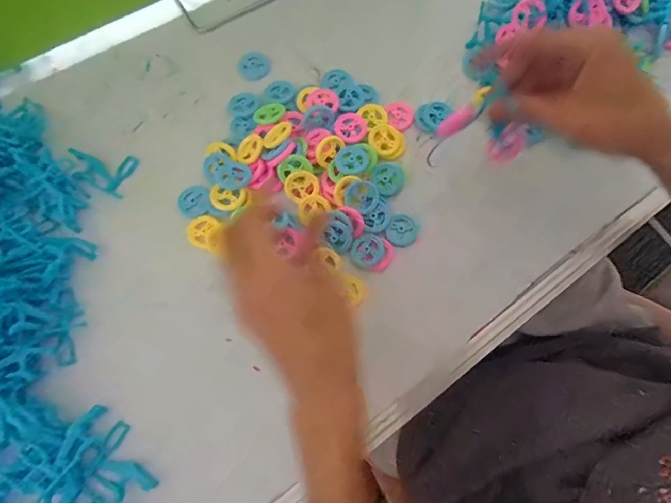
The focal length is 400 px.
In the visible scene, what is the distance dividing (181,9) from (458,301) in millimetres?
453

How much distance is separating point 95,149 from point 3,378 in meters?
0.201

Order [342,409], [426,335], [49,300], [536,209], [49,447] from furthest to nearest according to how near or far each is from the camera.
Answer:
[426,335] → [536,209] → [49,300] → [49,447] → [342,409]

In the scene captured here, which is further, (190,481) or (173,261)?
(173,261)

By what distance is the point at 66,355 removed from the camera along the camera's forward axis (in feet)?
1.120

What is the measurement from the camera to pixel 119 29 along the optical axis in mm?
438

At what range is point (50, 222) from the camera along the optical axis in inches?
14.28

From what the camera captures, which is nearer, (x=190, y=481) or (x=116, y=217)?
(x=190, y=481)

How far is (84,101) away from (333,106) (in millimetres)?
238

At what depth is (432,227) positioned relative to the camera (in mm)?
484

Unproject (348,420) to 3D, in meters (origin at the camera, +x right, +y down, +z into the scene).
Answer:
(0.009, 0.105, 0.251)

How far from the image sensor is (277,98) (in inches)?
15.51

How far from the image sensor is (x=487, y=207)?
443 millimetres

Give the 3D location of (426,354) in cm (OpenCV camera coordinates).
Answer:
(11.8, 13.1, 50.5)

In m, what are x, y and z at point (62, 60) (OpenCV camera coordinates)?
(-0.268, -0.191, 0.432)

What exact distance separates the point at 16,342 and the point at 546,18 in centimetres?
50.0

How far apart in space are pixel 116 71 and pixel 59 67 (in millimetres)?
56

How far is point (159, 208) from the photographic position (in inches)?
15.21

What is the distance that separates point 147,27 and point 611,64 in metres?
0.434

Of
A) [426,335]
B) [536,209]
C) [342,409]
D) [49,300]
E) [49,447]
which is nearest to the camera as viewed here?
[342,409]

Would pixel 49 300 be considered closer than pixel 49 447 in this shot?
No

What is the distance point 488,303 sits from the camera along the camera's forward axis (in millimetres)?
495

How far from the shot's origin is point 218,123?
0.402 m
